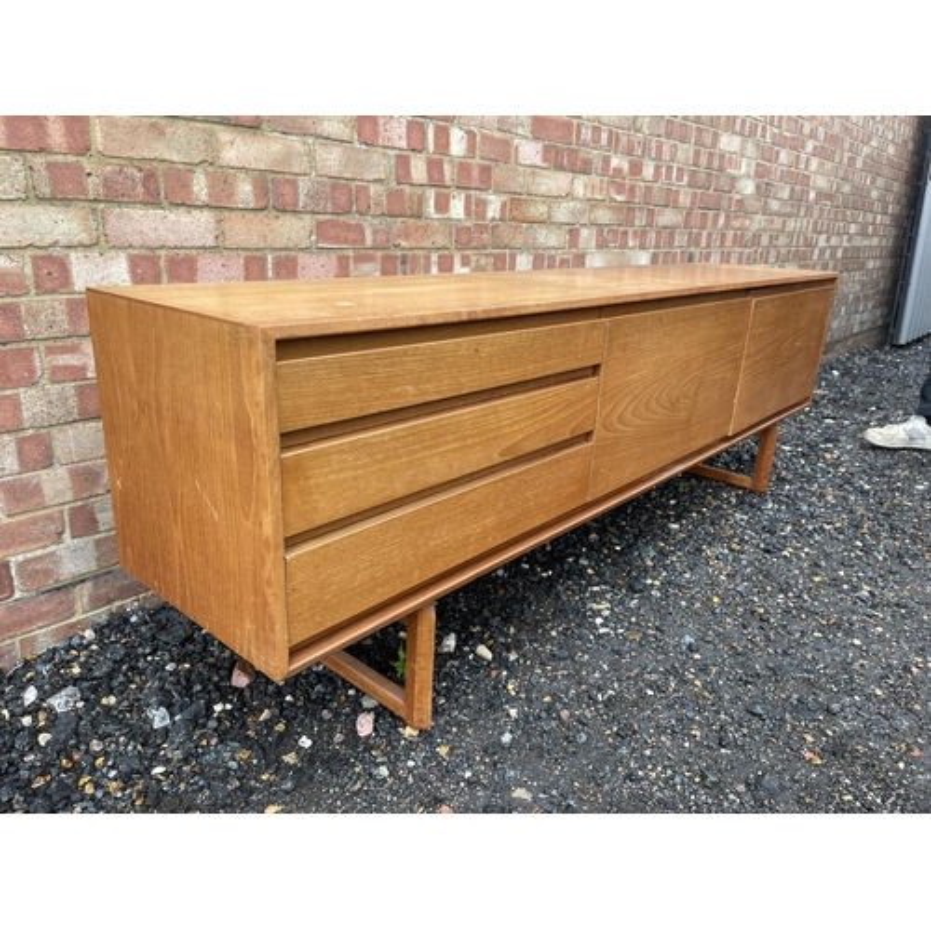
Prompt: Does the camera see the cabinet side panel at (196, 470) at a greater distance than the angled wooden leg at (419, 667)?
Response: nope

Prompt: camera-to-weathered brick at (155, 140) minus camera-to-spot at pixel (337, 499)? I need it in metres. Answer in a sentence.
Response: The additional distance from the camera to the weathered brick at (155, 140), beyond the spot at pixel (337, 499), is 0.43 meters.

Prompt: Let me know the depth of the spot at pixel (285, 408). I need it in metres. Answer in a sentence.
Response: The distance from the camera to the spot at pixel (285, 408) is 1.48 meters.

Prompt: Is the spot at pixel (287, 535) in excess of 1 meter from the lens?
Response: yep

